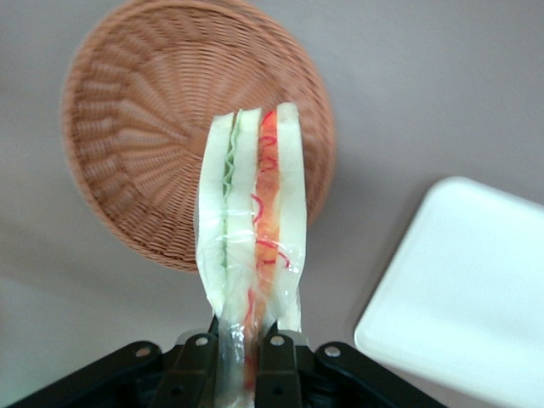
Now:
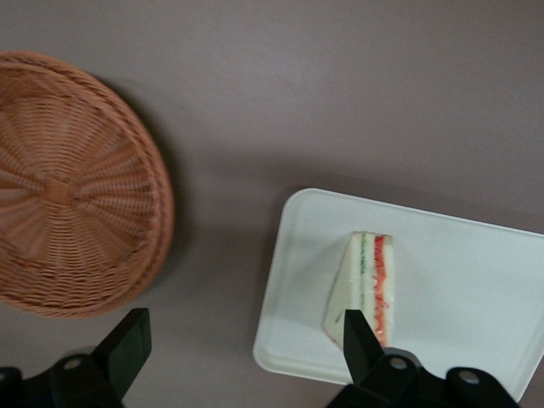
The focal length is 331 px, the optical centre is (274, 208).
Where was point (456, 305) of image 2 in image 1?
out of view
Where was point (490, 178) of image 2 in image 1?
out of view
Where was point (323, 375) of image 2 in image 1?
[416, 369]
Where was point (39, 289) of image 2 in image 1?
[161, 238]
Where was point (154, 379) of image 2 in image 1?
hidden
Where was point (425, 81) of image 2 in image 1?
out of view
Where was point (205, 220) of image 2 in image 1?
[339, 196]
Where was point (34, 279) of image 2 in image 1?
[157, 227]
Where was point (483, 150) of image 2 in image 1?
out of view
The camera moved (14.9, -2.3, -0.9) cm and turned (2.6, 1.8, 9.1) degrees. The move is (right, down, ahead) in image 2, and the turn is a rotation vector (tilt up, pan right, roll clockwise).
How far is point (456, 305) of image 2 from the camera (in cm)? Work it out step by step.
In image 1: out of view, so can't triangulate
Estimated depth: about 43.0 cm
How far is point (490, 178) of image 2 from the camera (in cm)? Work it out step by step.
In image 1: out of view, so can't triangulate
Estimated depth: about 38.3 cm
